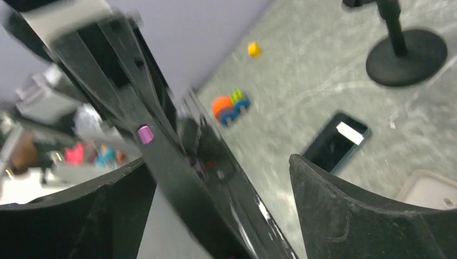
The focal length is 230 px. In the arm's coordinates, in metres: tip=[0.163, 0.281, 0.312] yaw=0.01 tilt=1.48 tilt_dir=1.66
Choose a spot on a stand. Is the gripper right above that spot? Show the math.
Stand: pixel (407, 59)
Going straight down, the gripper lands at: (223, 157)
Gap right in the picture ~ 0.139 m
Gap up in the picture ~ 0.232 m
Picture right, in the arm's axes = (cos(yaw), sin(yaw)) = (cos(0.01), sin(0.01)) = (1.000, 0.010)
Picture up, in the arm's axes = (-sin(yaw), cos(yaw)) = (-0.010, 1.000)
Move = gap right * picture right + gap up * picture up = 0.139 * (1.000, 0.010) + 0.232 * (-0.010, 1.000) = (0.137, 0.233) m
New position = tip + move = (0.163, 0.281) + (0.137, 0.233) = (0.300, 0.514) m
Distance to move = sqrt(0.137**2 + 0.233**2) = 0.270 m
Lined up (within 0.02 m)? 0.270 >= 0.02, so no
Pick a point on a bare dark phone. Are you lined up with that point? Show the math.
Bare dark phone: pixel (340, 138)
Going straight down, the gripper lands at: (223, 157)
Gap right in the picture ~ 0.004 m
Gap up in the picture ~ 0.142 m
Picture right, in the arm's axes = (cos(yaw), sin(yaw)) = (cos(0.01), sin(0.01)) = (1.000, 0.010)
Picture up, in the arm's axes = (-sin(yaw), cos(yaw)) = (-0.010, 1.000)
Move = gap right * picture right + gap up * picture up = 0.004 * (1.000, 0.010) + 0.142 * (-0.010, 1.000) = (0.003, 0.142) m
New position = tip + move = (0.163, 0.281) + (0.003, 0.142) = (0.166, 0.423) m
Distance to move = sqrt(0.003**2 + 0.142**2) = 0.142 m
Lined up (within 0.02 m)? 0.142 >= 0.02, so no
